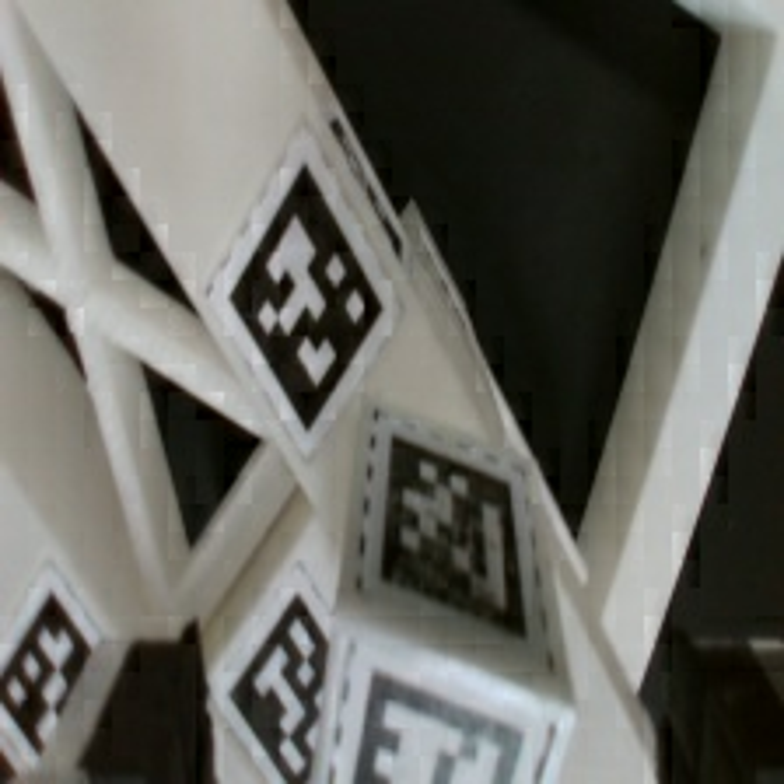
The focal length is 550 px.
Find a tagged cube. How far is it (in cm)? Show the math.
Location: (446, 663)
Edges: (341, 594), (557, 621)
Apparent size = sqrt((557 - 341)^2 + (621 - 594)^2) = 218 px
Real size ≈ 2.9 cm
Distance = focal length * real size / apparent size = 550 * 2.9 / 218 = 7.3 cm
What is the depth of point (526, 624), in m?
0.073
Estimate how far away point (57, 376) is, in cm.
12.7
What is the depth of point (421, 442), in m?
0.090
